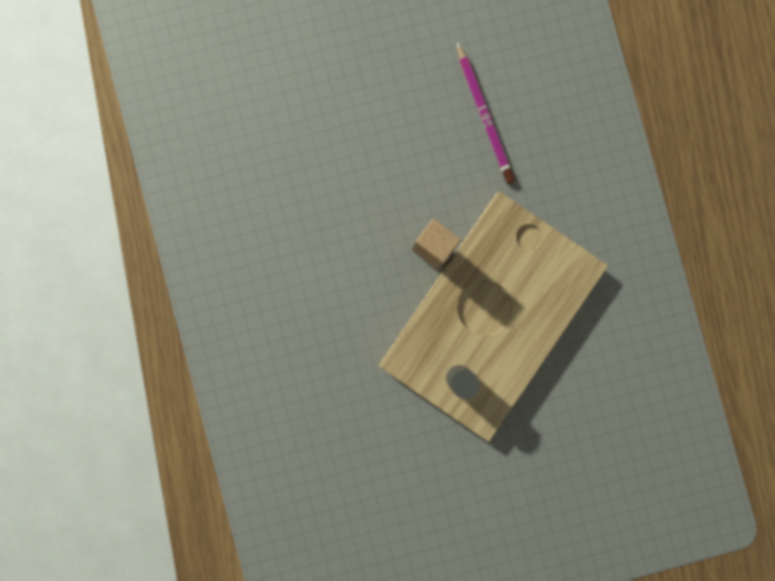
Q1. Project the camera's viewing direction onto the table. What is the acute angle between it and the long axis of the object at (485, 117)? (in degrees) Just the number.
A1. 22

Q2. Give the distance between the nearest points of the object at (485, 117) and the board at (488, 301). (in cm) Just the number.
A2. 1

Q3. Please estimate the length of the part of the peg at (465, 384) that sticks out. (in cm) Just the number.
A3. 3

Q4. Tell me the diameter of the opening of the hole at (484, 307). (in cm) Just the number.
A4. 4

